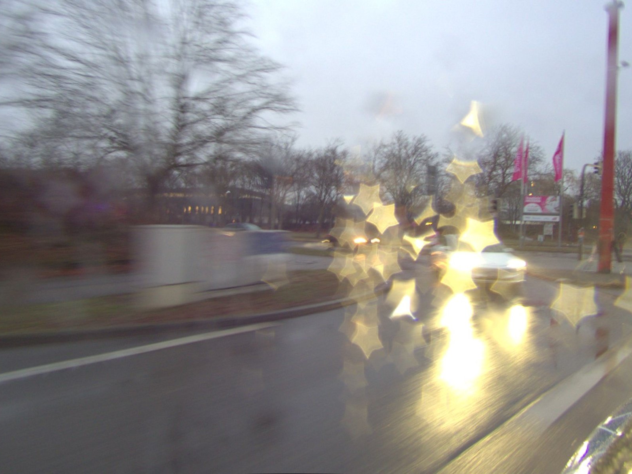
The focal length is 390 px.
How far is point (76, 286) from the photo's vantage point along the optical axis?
820cm

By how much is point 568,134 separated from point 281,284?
3540cm

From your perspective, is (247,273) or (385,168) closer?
(247,273)

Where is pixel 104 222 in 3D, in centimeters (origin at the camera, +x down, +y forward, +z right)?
(-47, 1286, -714)

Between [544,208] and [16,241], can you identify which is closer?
[16,241]

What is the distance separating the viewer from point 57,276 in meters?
9.33

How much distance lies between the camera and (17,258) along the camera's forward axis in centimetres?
925

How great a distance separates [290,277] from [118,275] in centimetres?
441

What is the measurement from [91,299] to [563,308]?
30.1 feet

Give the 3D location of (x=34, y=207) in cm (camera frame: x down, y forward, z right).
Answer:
(-88, 1178, -879)

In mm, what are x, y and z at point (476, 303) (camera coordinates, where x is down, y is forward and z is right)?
(1750, 11005, 4367)

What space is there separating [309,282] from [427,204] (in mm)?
64890

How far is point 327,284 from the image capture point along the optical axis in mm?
9223

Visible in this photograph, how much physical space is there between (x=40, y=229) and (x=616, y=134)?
2048cm

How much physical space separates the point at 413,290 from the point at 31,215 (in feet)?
35.0

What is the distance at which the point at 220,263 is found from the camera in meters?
7.44

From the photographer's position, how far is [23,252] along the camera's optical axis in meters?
9.46

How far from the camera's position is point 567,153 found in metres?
34.6

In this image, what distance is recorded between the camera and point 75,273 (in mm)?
9731

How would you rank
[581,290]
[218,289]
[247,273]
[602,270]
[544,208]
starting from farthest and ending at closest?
[544,208] > [602,270] > [581,290] > [247,273] > [218,289]

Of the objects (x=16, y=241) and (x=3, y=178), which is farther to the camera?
(x=3, y=178)

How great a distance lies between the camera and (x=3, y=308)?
235 inches

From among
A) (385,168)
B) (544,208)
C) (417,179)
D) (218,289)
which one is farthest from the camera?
(417,179)
